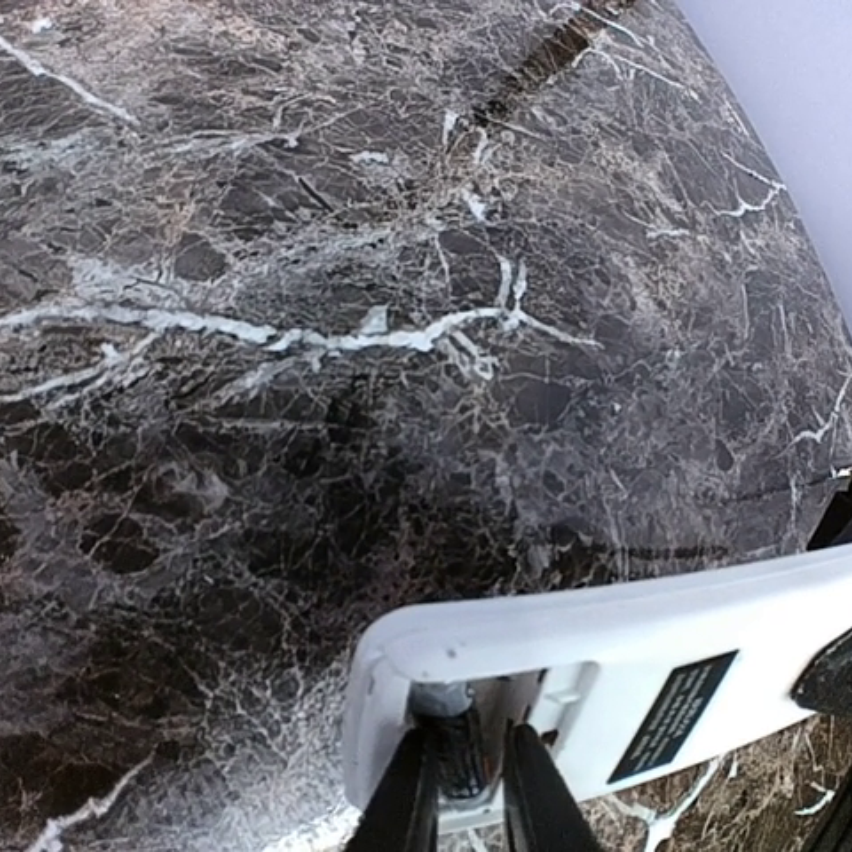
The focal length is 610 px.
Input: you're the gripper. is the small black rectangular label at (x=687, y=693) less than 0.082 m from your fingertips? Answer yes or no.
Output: Yes.
